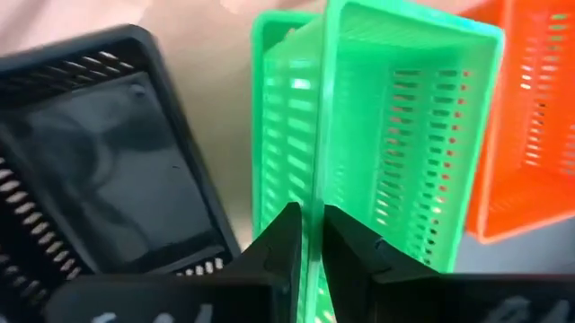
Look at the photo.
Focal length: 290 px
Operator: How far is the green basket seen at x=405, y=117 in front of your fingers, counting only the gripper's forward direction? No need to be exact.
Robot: Approximately 4 inches.
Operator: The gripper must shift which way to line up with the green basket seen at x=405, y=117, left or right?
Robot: Right.
